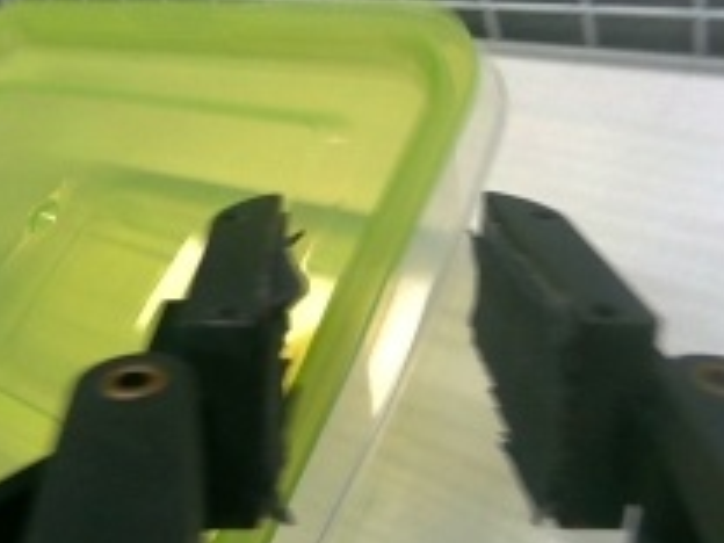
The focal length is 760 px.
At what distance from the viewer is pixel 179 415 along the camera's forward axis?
6.4 cm

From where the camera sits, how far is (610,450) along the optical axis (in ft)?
0.254

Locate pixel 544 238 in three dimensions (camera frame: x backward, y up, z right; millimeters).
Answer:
(-94, 4, 22)

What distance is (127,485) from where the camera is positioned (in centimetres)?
5.7

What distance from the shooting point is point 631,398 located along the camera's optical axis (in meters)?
0.076

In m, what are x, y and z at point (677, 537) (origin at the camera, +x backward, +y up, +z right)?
(-0.069, -0.023, 0.027)

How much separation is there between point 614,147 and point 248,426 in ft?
0.784

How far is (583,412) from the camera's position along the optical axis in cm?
7.6

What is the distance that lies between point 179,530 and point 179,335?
0.079ft

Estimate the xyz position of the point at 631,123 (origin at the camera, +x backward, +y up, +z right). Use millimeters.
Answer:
(-287, 56, 101)

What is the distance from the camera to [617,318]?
0.074m

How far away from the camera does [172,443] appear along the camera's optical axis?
0.199 feet

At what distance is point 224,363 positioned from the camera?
0.246 feet

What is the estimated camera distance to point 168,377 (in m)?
0.068
